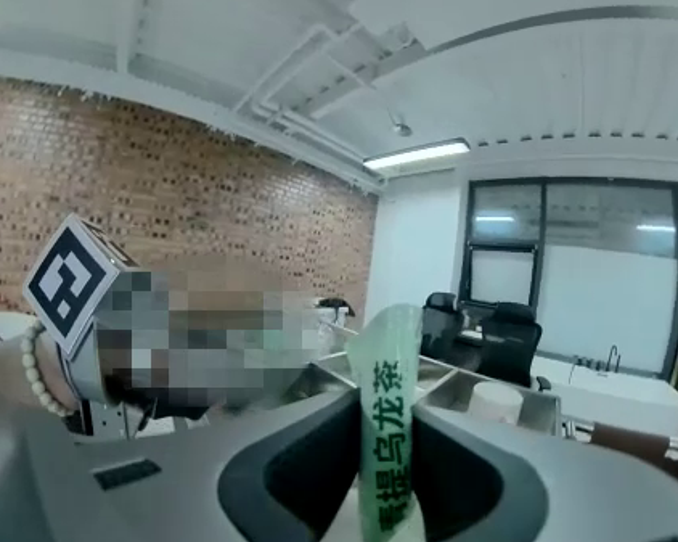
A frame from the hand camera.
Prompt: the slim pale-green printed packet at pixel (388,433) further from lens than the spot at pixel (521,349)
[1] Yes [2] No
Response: [2]

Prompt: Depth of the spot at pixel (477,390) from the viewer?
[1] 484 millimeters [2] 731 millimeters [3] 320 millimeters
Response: [3]

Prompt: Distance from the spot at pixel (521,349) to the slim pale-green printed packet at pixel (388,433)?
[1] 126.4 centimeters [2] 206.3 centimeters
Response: [2]

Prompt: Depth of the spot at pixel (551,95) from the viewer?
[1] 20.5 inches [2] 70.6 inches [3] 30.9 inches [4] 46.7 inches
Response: [4]

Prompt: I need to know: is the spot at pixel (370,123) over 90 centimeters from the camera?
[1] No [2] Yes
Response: [2]

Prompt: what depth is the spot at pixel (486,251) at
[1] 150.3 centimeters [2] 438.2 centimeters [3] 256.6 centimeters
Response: [3]

